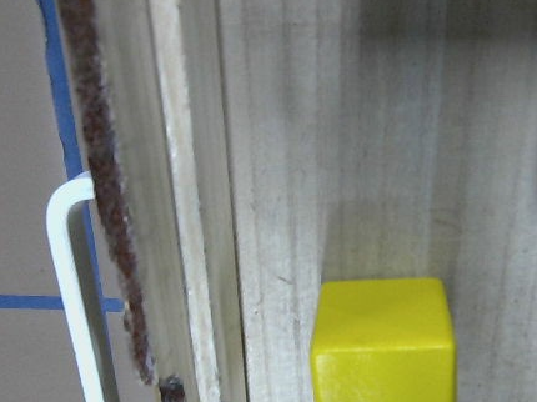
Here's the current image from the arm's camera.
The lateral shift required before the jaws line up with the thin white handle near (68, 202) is 10 centimetres to the left.
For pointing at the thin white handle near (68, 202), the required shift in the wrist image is up.
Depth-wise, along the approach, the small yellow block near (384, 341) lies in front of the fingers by 3 centimetres.
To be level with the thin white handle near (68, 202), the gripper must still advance 4 centimetres.
